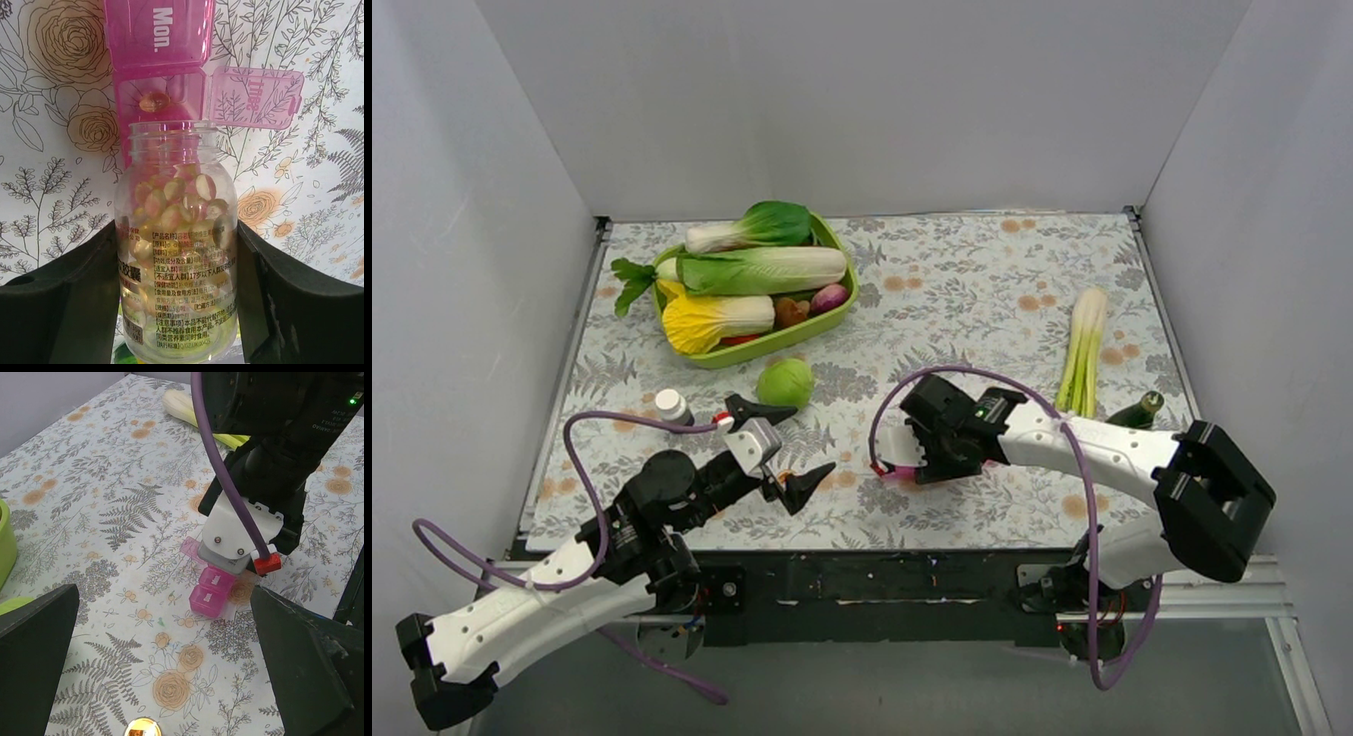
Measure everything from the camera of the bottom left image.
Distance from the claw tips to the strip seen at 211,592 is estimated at 0.217 metres.
